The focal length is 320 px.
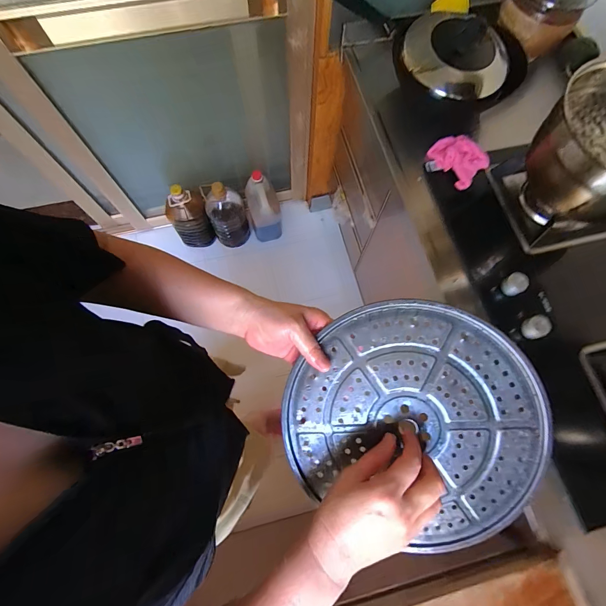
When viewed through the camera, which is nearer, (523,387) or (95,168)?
(523,387)

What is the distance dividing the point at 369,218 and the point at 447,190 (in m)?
0.23

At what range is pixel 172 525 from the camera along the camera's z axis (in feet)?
1.19

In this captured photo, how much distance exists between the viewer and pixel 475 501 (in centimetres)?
34.6

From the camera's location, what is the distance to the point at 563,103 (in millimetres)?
565

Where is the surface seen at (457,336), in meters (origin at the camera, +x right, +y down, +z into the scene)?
(0.163, 0.035, 0.339)

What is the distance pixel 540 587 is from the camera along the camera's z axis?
477mm

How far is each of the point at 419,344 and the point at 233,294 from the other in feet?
0.71

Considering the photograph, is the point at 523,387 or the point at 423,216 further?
the point at 423,216

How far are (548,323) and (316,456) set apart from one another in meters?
0.52

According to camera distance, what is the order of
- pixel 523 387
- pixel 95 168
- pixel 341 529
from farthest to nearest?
pixel 95 168
pixel 523 387
pixel 341 529

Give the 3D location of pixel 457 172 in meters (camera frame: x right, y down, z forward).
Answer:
(0.352, -0.297, 0.730)

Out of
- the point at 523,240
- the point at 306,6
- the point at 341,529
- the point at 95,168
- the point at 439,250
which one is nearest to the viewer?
the point at 341,529

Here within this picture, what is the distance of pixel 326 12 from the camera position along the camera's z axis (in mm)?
829

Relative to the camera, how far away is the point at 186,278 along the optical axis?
0.38 meters

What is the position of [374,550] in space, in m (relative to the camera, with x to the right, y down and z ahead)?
(0.065, 0.225, 0.292)

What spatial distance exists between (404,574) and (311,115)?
1289mm

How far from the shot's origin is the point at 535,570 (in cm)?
48.7

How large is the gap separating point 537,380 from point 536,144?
1.722 feet

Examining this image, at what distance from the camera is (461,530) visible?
0.35m

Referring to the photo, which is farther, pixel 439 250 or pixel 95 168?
pixel 95 168

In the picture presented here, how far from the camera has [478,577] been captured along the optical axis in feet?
1.63

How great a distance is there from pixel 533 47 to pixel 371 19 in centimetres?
40.0
